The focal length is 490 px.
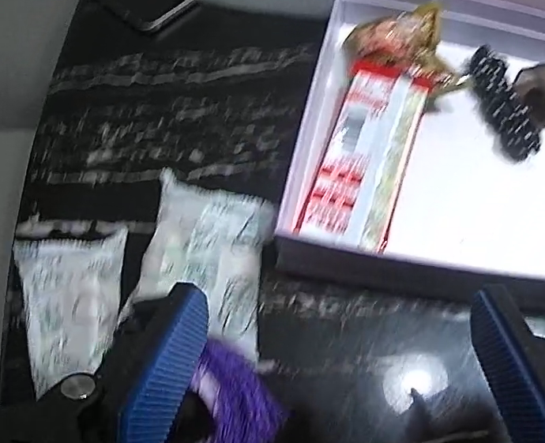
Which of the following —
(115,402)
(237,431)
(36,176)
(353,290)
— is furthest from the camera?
(36,176)

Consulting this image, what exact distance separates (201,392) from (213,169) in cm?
18.5

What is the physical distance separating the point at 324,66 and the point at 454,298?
0.207m

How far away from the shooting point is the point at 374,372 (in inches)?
12.84

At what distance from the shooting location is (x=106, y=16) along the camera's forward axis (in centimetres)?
49.2

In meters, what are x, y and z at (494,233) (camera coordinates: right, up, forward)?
(0.171, -0.012, 0.352)

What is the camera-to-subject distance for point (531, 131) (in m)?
0.363

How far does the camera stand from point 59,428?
2.83 inches

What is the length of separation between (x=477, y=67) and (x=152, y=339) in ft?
1.323

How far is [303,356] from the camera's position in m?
0.335

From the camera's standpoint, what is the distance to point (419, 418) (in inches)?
12.12

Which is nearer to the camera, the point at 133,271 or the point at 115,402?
the point at 115,402

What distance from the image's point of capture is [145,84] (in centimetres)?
44.5

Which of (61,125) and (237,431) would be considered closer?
(237,431)

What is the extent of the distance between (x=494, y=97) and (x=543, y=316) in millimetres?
193

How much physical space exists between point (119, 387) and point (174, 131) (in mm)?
356

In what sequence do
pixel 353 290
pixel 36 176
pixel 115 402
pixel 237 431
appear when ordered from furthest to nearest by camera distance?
pixel 36 176, pixel 353 290, pixel 237 431, pixel 115 402

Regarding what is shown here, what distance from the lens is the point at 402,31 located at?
15.12 inches

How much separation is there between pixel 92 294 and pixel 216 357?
3.56 inches

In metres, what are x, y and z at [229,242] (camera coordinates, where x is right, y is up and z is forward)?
(-0.028, -0.014, 0.318)

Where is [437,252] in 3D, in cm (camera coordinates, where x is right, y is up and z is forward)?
(12.1, -2.5, 34.9)

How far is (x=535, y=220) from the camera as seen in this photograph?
354 millimetres

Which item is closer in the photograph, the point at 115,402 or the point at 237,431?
the point at 115,402
